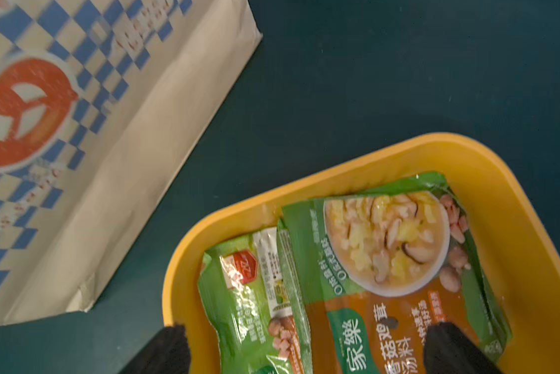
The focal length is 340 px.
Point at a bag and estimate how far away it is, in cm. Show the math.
Location: (387, 275)
Opposite edges: (298, 318), (476, 251)
Apparent span = sqrt((476 - 298)**2 + (318 - 251)**2) = 190 px
Physical span ~ 13.9 cm
Depth = focal length * physical span / apparent span = 340 * 13.9 / 190 = 24.9 cm
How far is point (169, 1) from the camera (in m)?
0.212
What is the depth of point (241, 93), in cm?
33.9
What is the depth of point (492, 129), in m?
0.312
